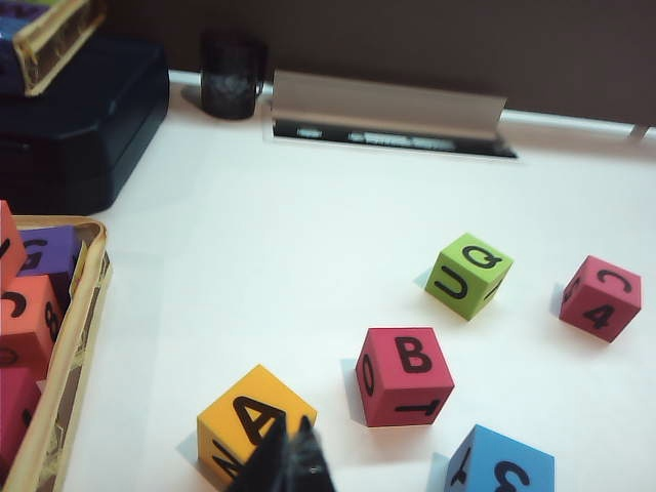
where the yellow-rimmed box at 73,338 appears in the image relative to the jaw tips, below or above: above
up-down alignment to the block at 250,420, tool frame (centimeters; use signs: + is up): -13.8
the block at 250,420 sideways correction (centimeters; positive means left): +4.1
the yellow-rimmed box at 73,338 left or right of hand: left
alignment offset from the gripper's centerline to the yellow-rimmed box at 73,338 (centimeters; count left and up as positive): (+15.7, -11.3)
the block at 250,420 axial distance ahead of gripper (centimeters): 12.1
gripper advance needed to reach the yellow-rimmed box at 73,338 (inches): 6.4
